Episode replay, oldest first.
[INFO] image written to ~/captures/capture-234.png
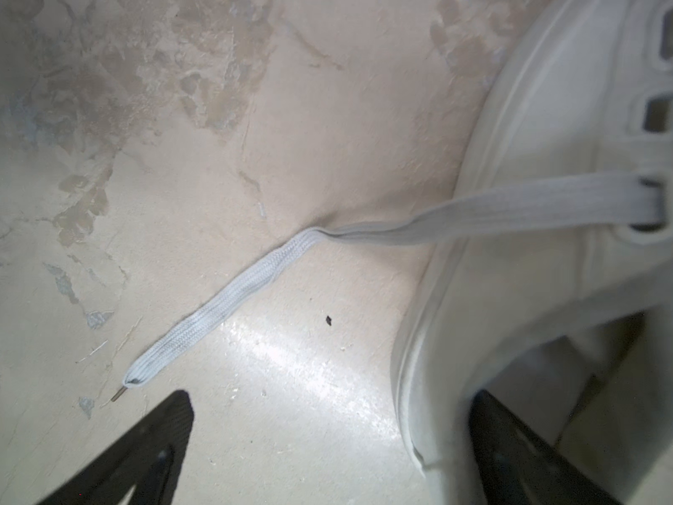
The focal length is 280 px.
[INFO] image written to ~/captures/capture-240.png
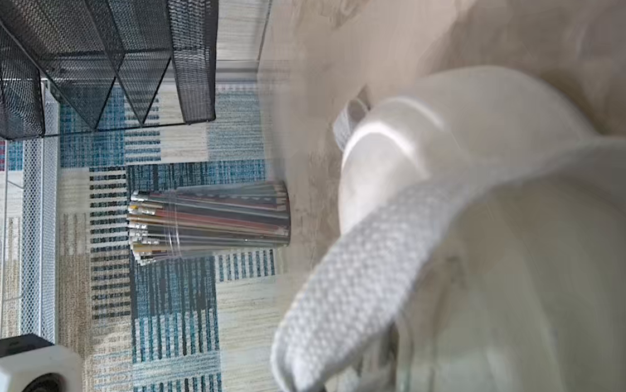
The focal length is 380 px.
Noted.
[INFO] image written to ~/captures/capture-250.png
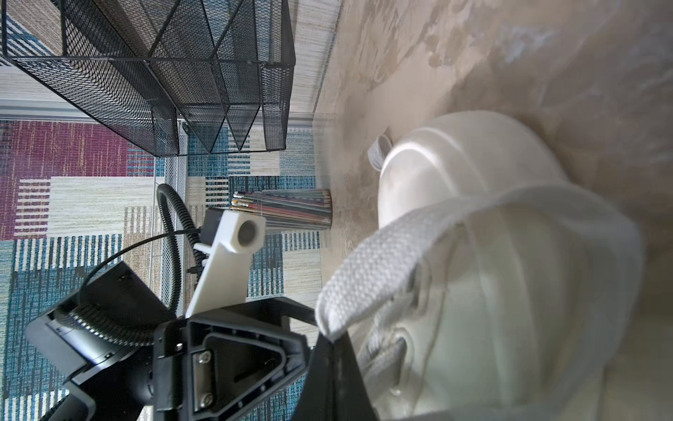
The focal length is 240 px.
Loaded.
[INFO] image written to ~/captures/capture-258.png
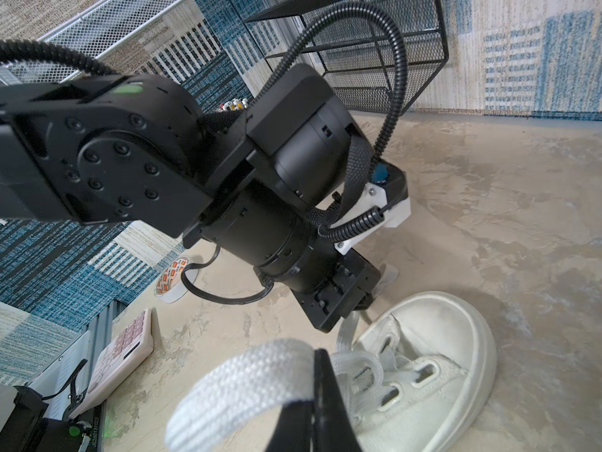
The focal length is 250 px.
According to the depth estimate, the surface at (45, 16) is 44.0 cm from the camera.
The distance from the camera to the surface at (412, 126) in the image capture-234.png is 15.4 cm.
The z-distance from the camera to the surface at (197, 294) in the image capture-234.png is 19.3 cm.
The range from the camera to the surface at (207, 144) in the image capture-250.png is 57.3 cm.
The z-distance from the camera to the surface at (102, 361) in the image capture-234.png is 21.7 cm.
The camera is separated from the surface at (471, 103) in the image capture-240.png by 9.3 cm.
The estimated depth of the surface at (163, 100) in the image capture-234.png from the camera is 18.4 cm.
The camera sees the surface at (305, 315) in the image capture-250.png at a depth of 18.9 cm.
